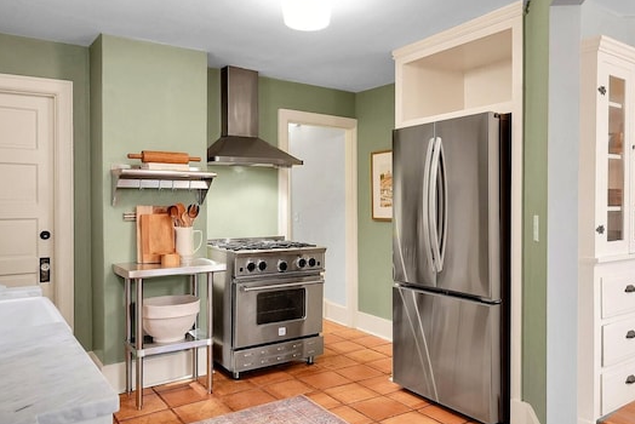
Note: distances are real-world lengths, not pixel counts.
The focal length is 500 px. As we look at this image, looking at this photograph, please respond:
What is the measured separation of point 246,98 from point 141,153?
3.58ft

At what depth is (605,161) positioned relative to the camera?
8.47 ft

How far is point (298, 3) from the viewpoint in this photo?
2.54m

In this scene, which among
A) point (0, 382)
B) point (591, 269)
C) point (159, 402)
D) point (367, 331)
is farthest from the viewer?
point (367, 331)

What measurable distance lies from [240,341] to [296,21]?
225 cm

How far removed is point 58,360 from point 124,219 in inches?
95.0

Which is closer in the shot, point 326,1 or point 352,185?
point 326,1

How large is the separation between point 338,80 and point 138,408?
310 centimetres

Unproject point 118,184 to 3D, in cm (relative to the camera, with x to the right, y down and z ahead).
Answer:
(-129, -18, 335)

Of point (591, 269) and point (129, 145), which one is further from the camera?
point (129, 145)

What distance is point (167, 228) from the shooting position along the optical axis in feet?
11.9

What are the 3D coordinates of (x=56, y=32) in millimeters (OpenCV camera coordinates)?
(-1702, -1176, 3379)

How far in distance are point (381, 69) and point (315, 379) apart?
254 cm

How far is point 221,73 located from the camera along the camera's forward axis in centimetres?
425

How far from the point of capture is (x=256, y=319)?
3747mm

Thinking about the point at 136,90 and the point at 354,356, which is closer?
the point at 136,90

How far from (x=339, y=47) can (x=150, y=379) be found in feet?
8.81

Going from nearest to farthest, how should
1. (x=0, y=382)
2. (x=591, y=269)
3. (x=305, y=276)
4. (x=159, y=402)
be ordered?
(x=0, y=382) → (x=591, y=269) → (x=159, y=402) → (x=305, y=276)

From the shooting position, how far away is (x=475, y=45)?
3.19m

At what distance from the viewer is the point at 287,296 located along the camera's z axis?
3897 mm

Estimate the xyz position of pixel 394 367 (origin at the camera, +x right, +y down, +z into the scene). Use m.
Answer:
(0.53, 1.08, 3.47)

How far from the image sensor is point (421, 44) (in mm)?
3424

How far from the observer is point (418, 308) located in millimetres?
3223
